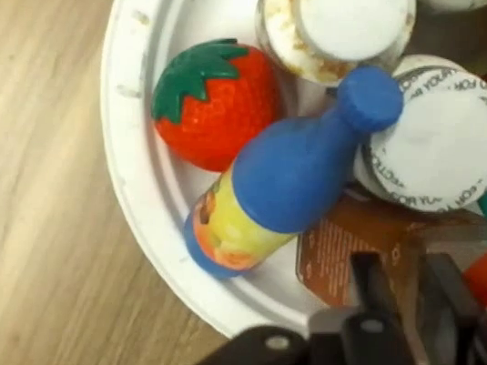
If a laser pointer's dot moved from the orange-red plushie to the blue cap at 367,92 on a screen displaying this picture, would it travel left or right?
right
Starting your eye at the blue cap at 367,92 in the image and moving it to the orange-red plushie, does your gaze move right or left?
left
